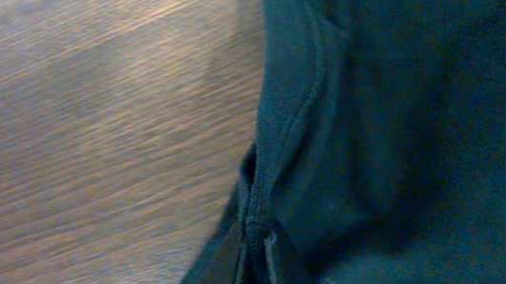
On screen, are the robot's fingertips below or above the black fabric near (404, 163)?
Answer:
below
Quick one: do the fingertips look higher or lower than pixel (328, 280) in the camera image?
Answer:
higher
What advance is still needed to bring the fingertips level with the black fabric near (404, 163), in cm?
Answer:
3.2 cm
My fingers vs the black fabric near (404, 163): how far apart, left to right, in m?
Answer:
right 0.057 m
